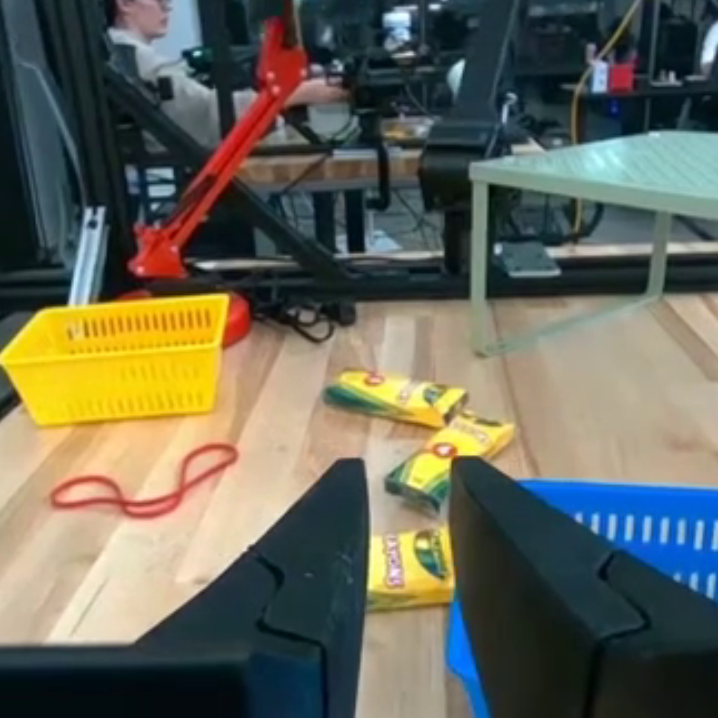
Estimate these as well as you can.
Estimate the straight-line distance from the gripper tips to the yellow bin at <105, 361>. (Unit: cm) Roughly 42.9 cm.
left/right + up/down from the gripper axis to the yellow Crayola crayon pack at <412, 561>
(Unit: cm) 1.6 cm to the right / 14.2 cm down.
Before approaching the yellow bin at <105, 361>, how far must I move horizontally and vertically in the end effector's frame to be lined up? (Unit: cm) 18.2 cm to the left / 11.2 cm down.
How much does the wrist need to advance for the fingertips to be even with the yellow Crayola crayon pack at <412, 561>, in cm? Roughly 18.5 cm.
